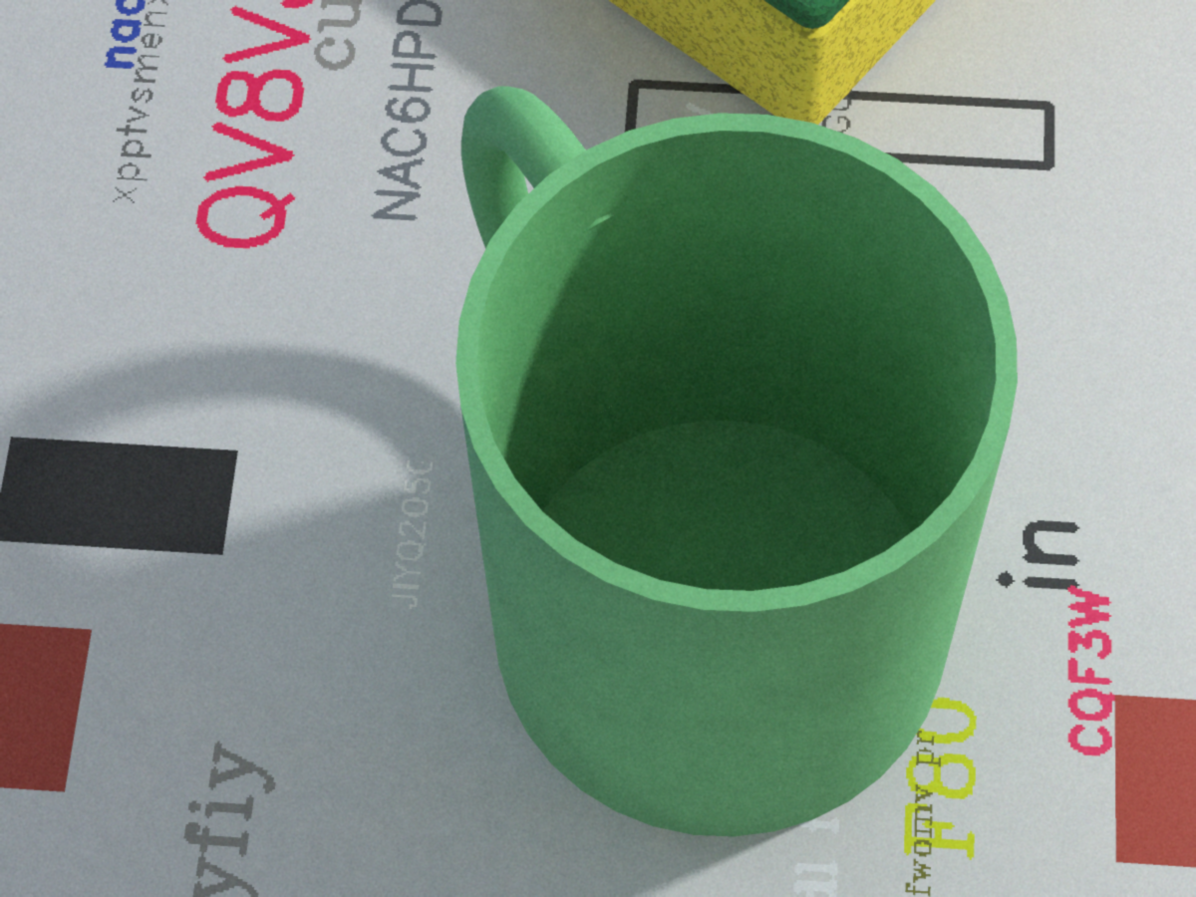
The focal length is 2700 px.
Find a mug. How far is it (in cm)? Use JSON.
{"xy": [724, 446], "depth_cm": 48.1}
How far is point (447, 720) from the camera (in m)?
0.464
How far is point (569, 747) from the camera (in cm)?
44.2
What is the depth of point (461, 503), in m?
0.482
